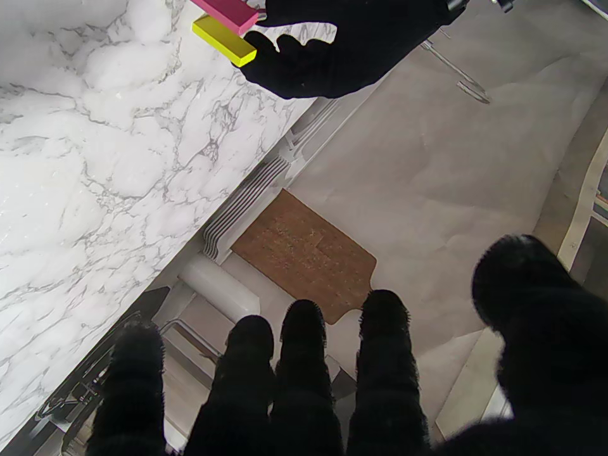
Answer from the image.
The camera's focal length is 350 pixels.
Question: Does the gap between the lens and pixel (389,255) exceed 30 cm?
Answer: Yep.

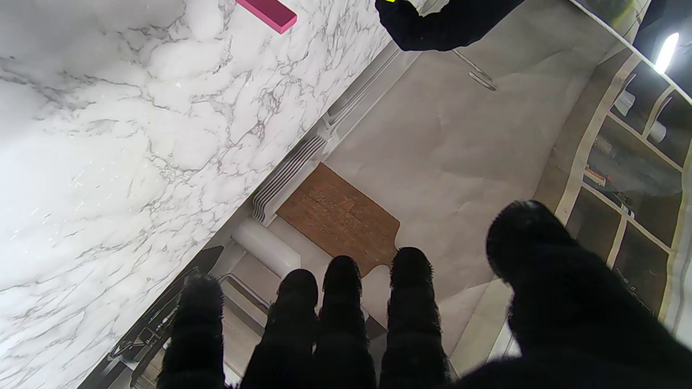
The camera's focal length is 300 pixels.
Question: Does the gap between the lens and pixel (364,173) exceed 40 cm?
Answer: Yep.

